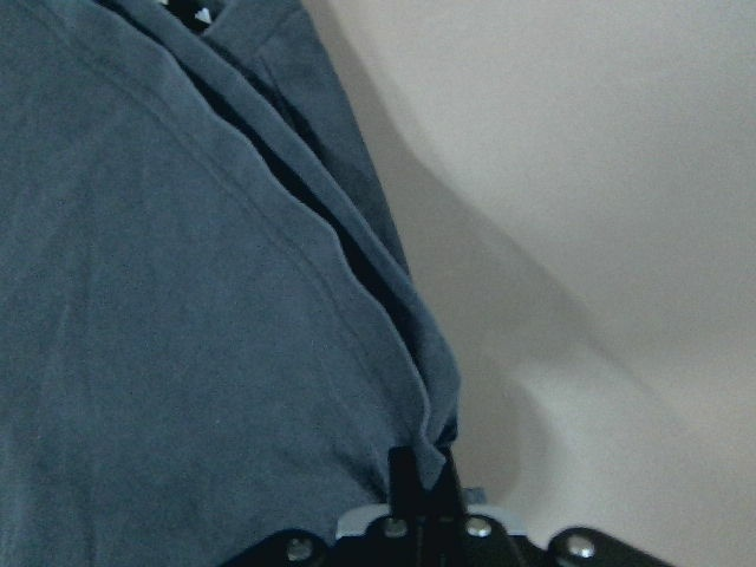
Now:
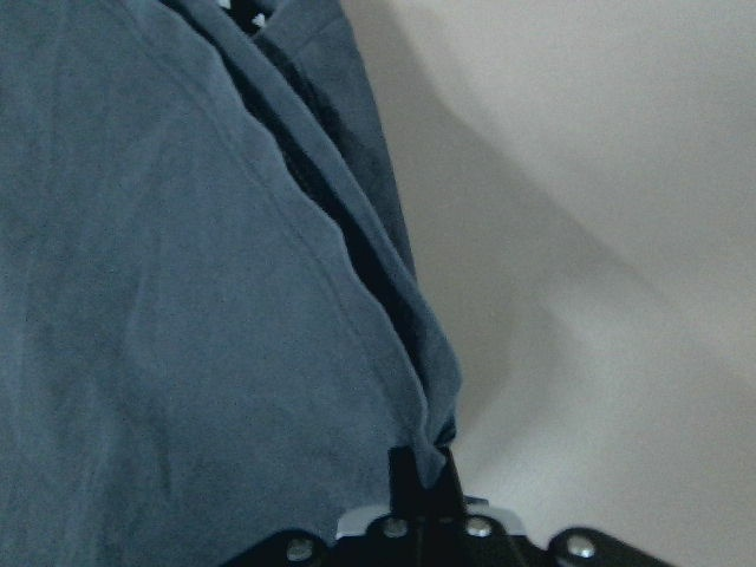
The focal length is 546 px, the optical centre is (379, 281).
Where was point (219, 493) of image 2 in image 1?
out of view
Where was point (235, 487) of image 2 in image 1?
out of view
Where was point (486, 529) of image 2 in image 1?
on the gripper
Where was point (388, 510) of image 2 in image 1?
on the gripper
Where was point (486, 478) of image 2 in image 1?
out of view
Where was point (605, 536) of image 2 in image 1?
on the gripper
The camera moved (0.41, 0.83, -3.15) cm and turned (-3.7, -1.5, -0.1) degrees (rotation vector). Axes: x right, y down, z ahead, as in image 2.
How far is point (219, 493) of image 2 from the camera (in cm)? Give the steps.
Match in image 1: out of view, so can't triangulate
Depth ≈ 19.9 cm
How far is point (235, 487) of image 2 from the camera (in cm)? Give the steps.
Match in image 1: out of view, so can't triangulate
Depth ≈ 19.6 cm
